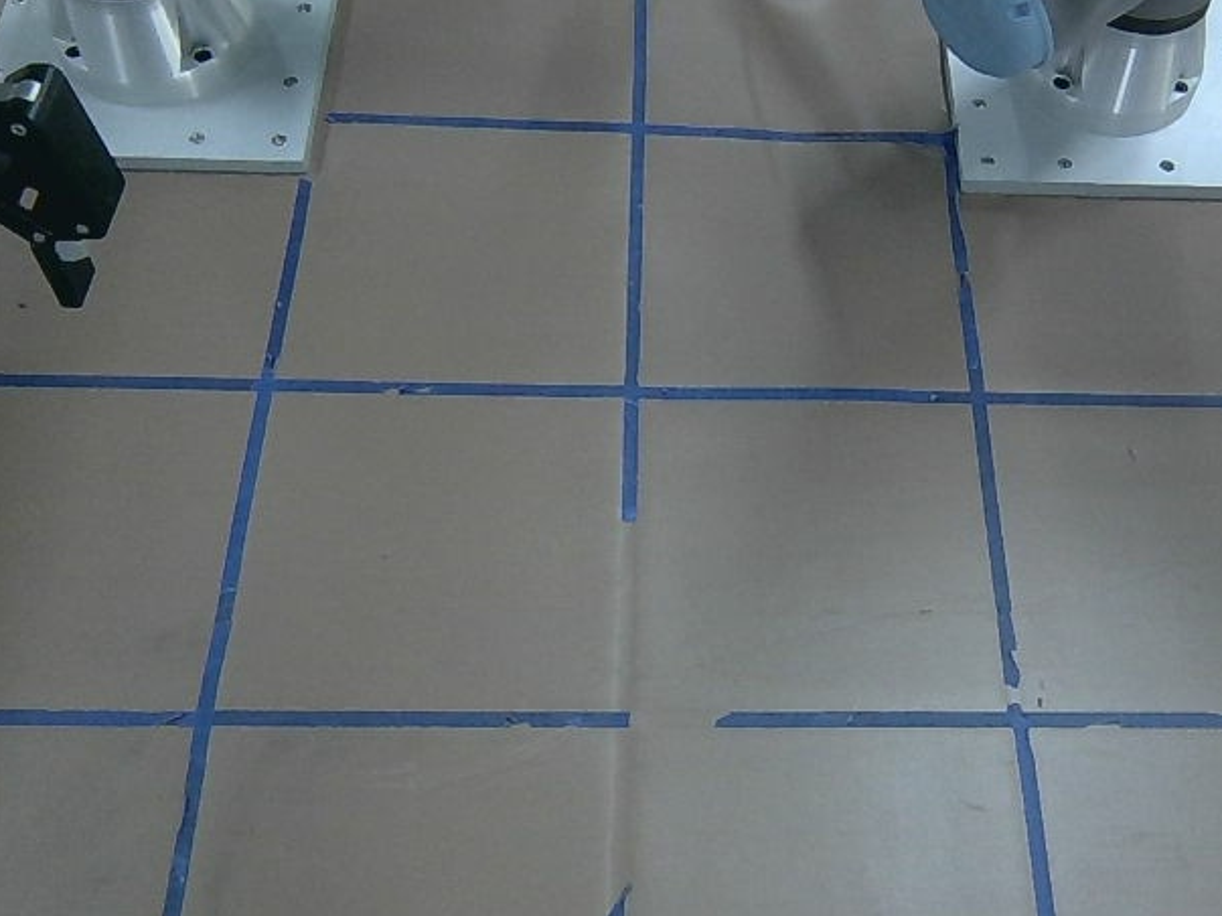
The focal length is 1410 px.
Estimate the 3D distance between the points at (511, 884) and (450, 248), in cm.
47.0
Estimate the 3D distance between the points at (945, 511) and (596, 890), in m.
0.34
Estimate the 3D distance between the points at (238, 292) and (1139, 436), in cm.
63.9
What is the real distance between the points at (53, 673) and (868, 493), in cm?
51.9
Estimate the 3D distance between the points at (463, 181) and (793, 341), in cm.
27.9
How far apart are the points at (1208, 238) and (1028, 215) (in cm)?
13.6
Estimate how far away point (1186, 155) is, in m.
1.09
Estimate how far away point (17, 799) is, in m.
0.81
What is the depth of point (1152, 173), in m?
1.08
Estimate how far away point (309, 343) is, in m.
0.98
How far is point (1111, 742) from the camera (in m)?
0.86
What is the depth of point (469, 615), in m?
0.88
